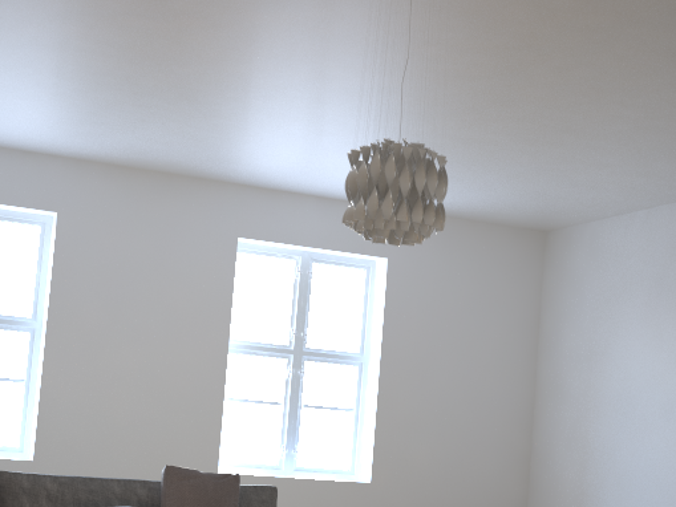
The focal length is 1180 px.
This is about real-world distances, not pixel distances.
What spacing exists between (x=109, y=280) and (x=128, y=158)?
86cm

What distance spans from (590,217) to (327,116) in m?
2.99

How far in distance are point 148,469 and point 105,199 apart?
1913 mm

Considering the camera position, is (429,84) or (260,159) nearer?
(429,84)

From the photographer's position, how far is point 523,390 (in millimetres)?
9352

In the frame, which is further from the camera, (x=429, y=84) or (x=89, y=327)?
(x=89, y=327)

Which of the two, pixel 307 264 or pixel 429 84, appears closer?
pixel 429 84

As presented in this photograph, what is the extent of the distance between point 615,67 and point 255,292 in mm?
4085

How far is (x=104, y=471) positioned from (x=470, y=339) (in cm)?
303

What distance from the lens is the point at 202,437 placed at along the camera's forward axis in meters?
8.32

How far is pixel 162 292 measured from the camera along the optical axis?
8.32 meters

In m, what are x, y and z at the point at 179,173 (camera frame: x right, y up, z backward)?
(-1.12, 0.57, -8.39)

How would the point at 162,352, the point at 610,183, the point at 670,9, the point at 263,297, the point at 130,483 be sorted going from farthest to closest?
1. the point at 263,297
2. the point at 162,352
3. the point at 610,183
4. the point at 130,483
5. the point at 670,9

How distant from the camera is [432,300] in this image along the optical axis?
913 cm

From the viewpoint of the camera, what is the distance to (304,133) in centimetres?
700

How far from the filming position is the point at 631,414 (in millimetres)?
8206

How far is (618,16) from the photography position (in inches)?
189

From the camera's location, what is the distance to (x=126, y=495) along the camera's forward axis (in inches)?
228

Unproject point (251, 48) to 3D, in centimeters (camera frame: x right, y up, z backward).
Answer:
(-40, 94, -552)

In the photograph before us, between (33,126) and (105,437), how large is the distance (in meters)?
2.20

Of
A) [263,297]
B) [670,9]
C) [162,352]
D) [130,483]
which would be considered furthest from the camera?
[263,297]

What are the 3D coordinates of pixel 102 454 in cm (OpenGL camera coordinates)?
(-163, -139, -803)

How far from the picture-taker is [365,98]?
6197 mm
